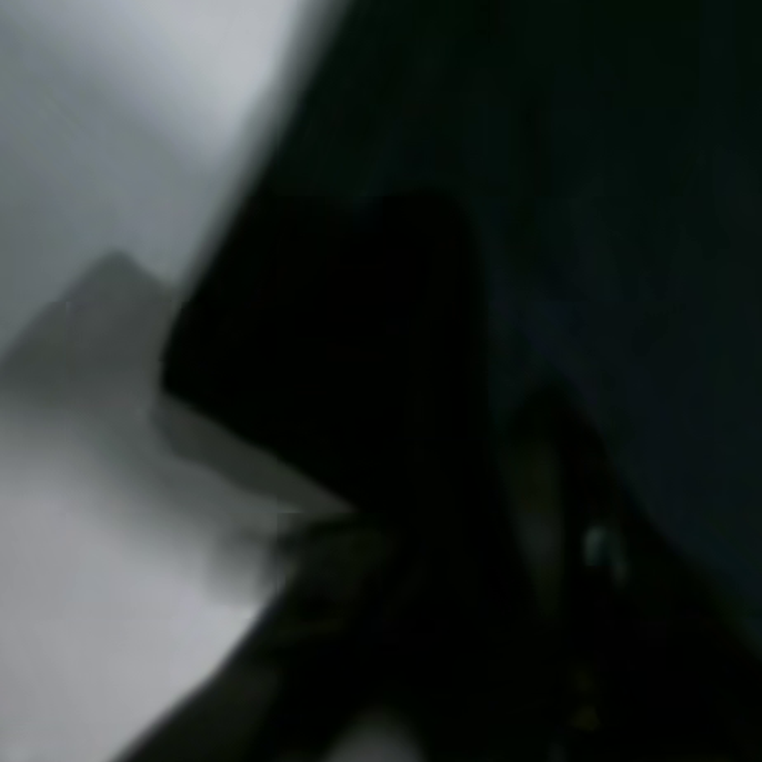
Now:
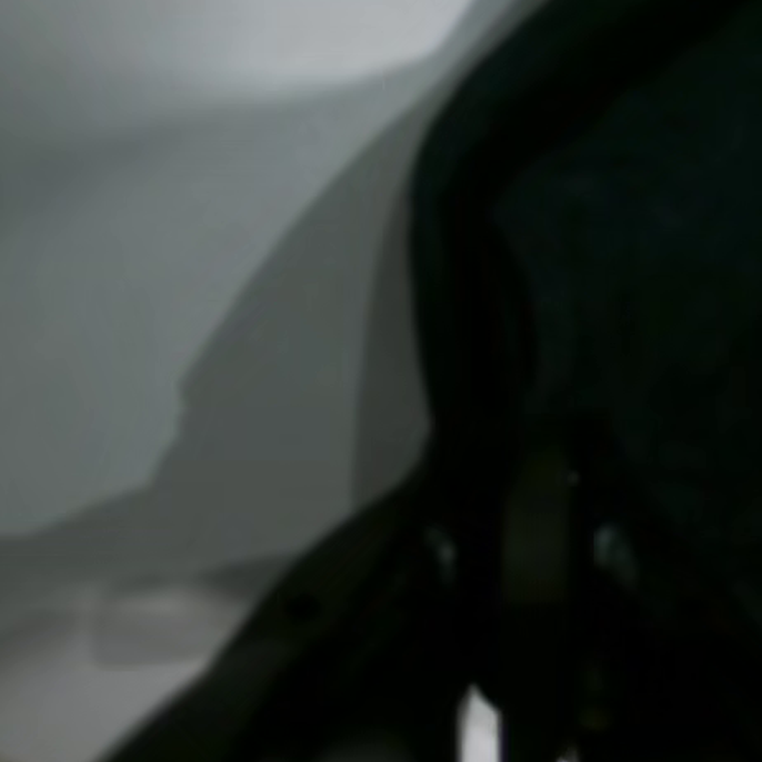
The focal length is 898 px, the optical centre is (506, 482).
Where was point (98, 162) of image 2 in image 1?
out of view
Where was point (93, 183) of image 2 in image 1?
out of view
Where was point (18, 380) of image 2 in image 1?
out of view
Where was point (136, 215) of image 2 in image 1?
out of view
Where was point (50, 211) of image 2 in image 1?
out of view
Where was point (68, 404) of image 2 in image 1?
out of view
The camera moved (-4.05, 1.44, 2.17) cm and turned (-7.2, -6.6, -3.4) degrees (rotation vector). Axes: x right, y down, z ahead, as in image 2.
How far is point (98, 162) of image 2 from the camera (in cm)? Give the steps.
In image 1: out of view, so can't triangulate
Estimated depth ≈ 10.2 cm
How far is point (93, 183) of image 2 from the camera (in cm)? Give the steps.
In image 1: out of view, so can't triangulate
Estimated depth ≈ 10.2 cm
